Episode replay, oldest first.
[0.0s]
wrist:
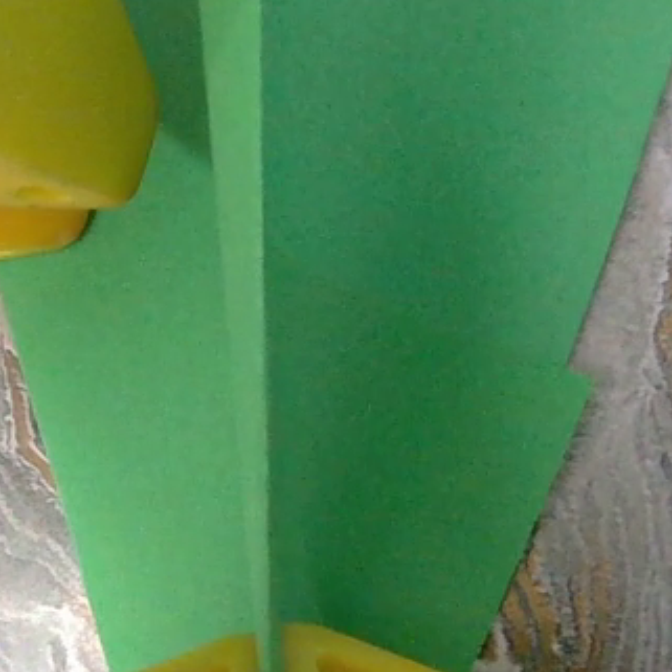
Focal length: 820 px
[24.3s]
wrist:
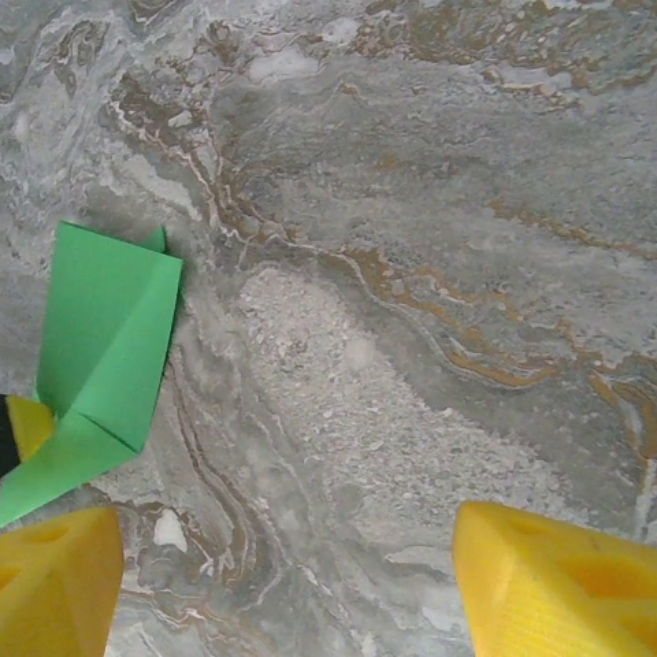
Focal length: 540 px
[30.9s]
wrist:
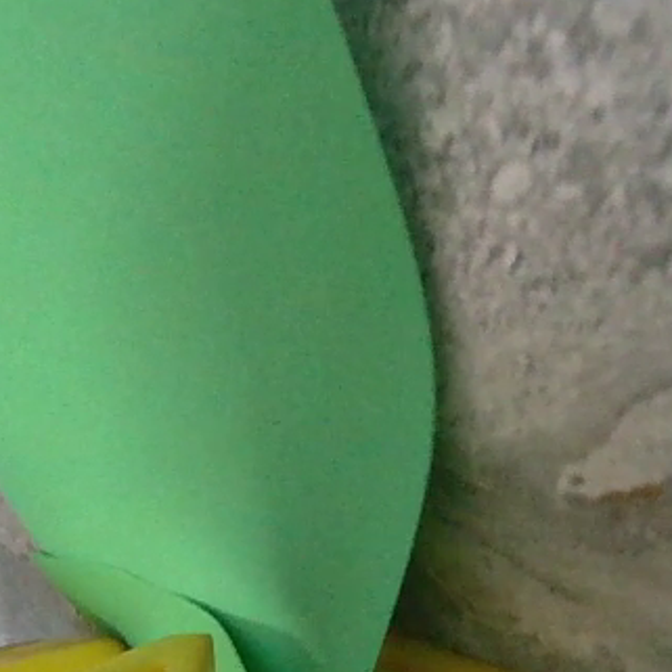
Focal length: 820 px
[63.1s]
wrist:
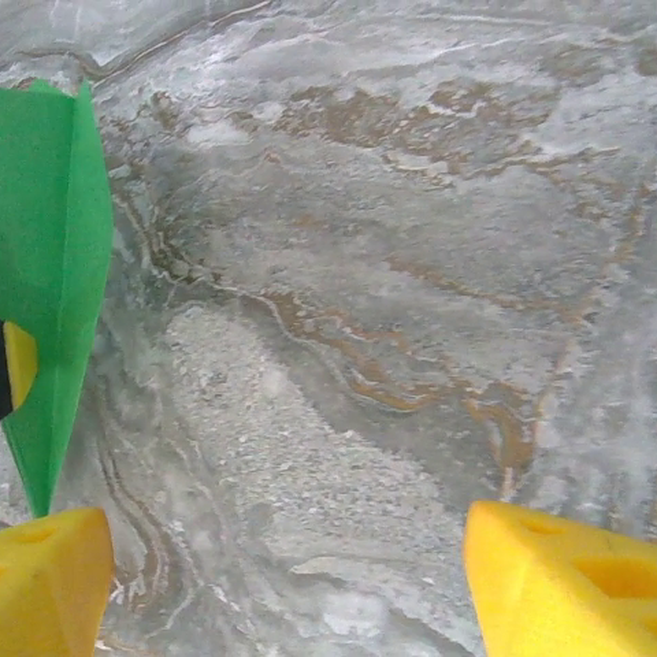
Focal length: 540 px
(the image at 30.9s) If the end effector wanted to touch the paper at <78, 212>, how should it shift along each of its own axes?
Left: 0.8 in / up: 1.9 in / forward: 0.6 in

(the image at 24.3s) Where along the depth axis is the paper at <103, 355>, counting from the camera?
11.1 in

